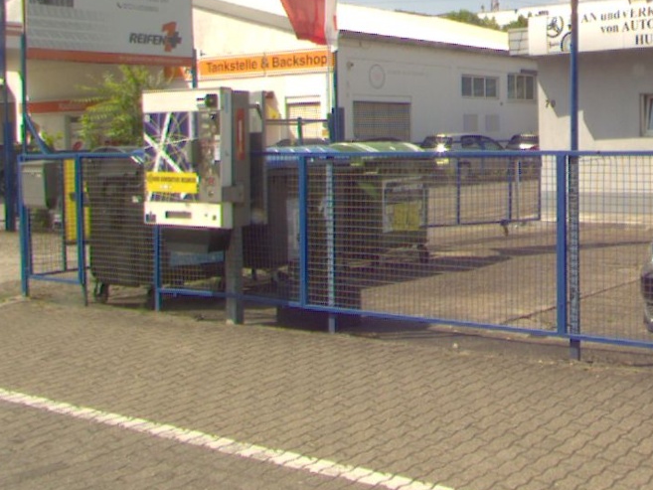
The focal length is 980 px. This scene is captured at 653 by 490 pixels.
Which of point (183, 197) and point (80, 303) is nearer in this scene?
point (183, 197)

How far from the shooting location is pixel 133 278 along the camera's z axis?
9310mm

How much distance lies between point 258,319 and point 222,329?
957 millimetres

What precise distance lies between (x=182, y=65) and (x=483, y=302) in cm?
454

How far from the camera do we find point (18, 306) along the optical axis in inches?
375

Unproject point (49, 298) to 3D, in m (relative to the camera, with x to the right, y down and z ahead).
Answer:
(-2.45, 0.44, 9.91)

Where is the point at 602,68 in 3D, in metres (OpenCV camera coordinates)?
(4.59, -2.84, 15.80)

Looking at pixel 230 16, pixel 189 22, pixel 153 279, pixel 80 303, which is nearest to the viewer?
pixel 153 279

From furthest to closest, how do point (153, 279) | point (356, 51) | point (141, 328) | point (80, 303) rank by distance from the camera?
point (356, 51)
point (80, 303)
point (153, 279)
point (141, 328)

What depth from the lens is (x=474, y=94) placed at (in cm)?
3543

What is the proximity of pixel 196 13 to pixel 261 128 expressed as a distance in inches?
153

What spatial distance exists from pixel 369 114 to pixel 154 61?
68.0 ft

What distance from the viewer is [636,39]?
14580 mm

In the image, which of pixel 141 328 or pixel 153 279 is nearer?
pixel 141 328

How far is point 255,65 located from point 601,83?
60.5 ft

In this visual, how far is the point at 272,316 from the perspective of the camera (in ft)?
29.0

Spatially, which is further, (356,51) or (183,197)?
(356,51)

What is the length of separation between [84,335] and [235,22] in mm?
26664

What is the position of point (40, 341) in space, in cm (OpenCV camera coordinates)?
(-197, 64, 776)

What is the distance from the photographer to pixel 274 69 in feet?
105

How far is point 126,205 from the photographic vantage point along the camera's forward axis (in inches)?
362

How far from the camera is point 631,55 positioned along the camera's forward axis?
50.5ft

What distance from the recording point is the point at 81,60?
34.3 feet
